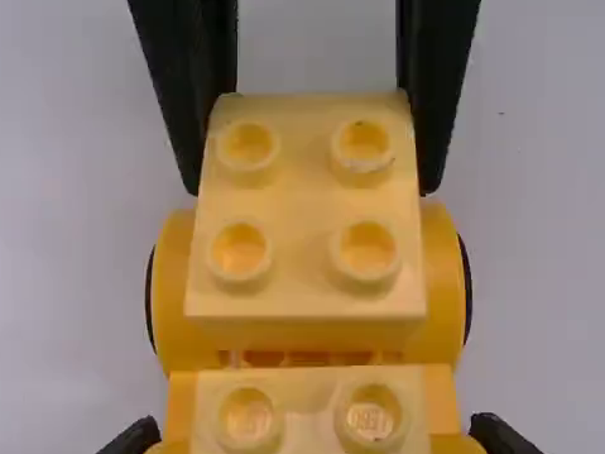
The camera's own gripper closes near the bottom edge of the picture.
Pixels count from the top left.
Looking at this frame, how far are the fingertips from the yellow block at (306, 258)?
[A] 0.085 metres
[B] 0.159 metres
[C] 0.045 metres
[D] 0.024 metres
[C]
